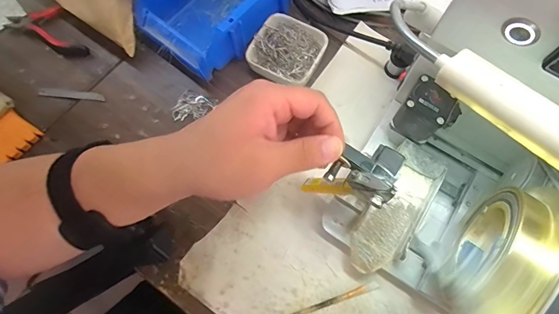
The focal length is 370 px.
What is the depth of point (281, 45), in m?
0.45
